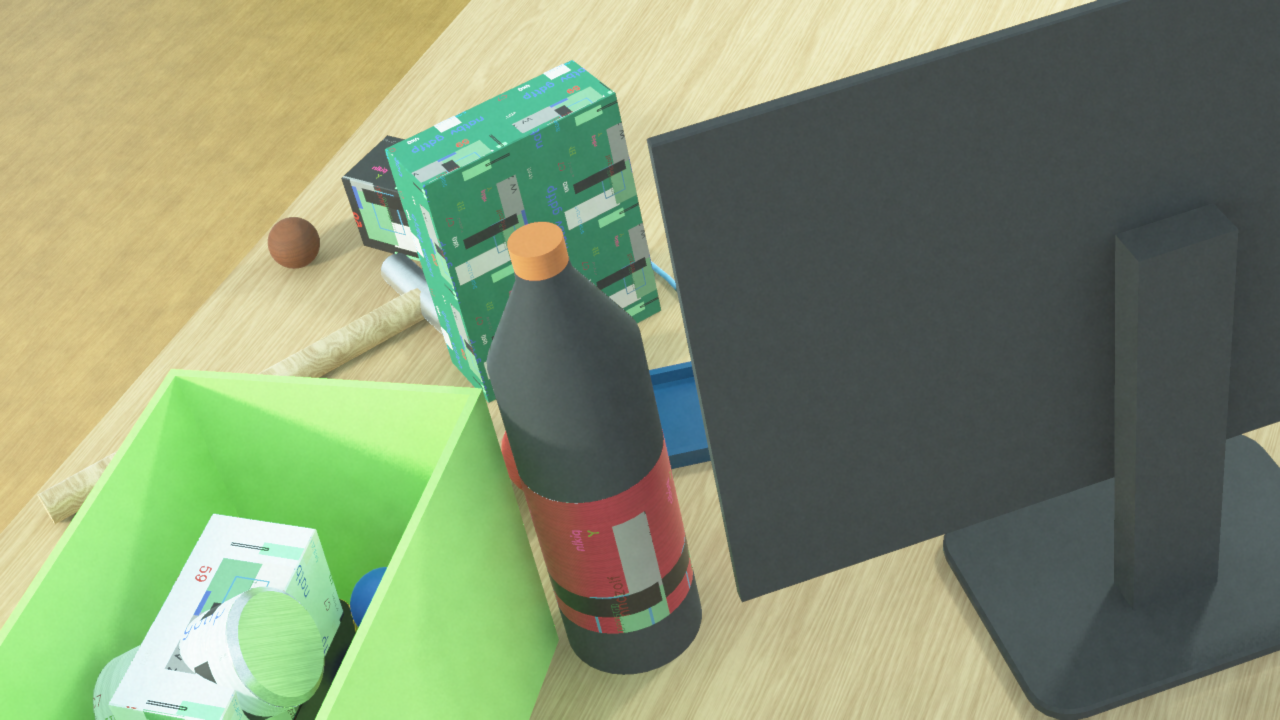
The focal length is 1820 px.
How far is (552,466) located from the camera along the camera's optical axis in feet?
3.340

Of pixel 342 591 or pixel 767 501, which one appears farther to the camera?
pixel 342 591

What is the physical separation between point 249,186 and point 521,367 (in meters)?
2.265

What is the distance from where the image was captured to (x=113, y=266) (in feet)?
9.953

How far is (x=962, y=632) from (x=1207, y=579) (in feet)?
0.489

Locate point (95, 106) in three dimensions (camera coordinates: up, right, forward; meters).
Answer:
(0.478, -1.028, 3.440)

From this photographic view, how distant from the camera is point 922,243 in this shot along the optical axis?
2.972 ft

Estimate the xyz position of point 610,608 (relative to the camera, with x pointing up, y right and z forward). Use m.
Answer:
(-0.149, -0.018, 1.094)

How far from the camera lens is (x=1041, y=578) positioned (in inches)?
44.24

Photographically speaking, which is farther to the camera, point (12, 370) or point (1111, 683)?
point (12, 370)

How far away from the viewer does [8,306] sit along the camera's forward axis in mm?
2999

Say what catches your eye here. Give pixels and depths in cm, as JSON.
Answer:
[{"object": "ball", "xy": [293, 242], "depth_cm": 148.5}, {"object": "can", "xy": [243, 654], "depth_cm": 93.3}]

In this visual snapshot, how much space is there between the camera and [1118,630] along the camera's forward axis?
1.084 meters

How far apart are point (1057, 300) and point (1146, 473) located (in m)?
0.131

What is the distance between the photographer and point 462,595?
3.317ft

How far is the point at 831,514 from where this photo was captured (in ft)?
3.306

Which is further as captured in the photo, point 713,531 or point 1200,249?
point 713,531

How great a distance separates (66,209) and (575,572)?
2.353m
